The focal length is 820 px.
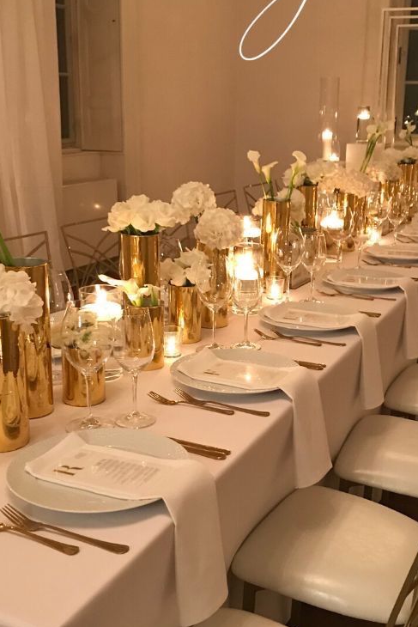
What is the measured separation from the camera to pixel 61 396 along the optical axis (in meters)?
1.76

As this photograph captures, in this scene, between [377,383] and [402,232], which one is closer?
[377,383]

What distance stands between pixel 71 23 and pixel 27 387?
502 centimetres

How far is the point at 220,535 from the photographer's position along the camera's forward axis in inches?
52.4

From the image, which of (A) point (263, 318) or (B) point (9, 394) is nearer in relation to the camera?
(B) point (9, 394)

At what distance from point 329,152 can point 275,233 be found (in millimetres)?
3912

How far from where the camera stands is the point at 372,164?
13.3ft

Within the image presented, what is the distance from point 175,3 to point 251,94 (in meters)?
1.43

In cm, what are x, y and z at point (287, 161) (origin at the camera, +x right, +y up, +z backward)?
(75, 143, -777)

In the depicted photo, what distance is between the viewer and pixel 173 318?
6.92 feet

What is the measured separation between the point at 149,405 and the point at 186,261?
19.9 inches

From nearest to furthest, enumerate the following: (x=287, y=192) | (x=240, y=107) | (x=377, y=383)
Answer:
(x=377, y=383) → (x=287, y=192) → (x=240, y=107)

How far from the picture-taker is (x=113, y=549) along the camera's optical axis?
3.78ft

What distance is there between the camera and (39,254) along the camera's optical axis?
5.24 meters

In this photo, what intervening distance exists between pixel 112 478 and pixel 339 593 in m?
0.57

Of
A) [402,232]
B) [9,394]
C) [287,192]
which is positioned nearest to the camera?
[9,394]

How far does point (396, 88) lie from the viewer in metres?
7.57

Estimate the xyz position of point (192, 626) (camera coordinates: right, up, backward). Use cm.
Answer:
(-3, -54, -141)

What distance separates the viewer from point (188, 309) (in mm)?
2103

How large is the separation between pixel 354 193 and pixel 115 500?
234cm

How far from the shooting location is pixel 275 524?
1769mm

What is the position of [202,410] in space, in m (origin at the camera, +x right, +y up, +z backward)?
(-0.01, -0.20, -1.68)

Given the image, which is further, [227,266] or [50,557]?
[227,266]
